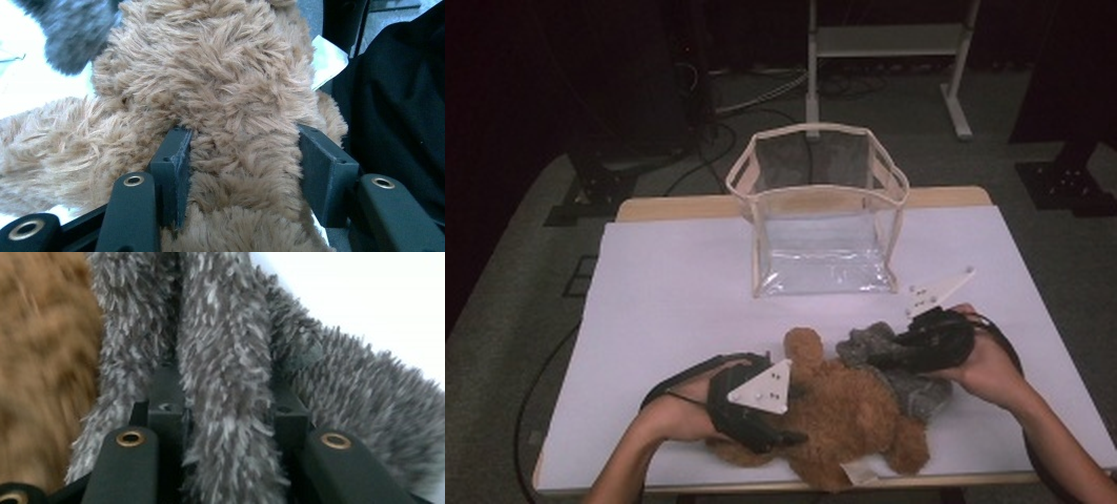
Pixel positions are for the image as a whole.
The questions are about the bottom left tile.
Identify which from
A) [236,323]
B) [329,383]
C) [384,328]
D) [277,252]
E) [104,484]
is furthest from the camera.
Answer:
[277,252]

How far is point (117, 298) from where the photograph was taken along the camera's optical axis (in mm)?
94

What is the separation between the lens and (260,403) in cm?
7.5

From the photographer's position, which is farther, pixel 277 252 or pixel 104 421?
pixel 277 252

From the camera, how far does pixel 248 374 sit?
0.077 metres

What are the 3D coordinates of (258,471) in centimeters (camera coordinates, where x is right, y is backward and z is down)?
(0.7, -6.9, 1.8)

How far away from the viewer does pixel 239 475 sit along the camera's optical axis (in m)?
0.068

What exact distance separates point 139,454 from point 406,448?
3.67 inches

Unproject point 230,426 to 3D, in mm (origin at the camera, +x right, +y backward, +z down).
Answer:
(1, -73, 10)

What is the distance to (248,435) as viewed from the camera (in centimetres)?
7.2

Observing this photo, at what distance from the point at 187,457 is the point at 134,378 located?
0.031m

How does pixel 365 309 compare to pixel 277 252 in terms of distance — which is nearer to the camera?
pixel 365 309

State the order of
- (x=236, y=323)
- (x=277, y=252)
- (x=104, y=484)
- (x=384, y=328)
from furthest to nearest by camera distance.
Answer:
1. (x=277, y=252)
2. (x=384, y=328)
3. (x=236, y=323)
4. (x=104, y=484)

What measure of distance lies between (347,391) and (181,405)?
0.065 metres

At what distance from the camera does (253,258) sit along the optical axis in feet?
0.783

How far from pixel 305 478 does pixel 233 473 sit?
1.5 centimetres

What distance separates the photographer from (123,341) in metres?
0.095

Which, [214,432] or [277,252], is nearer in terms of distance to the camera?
[214,432]

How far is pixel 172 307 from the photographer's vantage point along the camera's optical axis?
3.86 inches

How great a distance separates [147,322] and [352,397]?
72mm

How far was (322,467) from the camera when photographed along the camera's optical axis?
0.217ft

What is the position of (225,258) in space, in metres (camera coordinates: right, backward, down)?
(0.001, -0.087, -0.030)
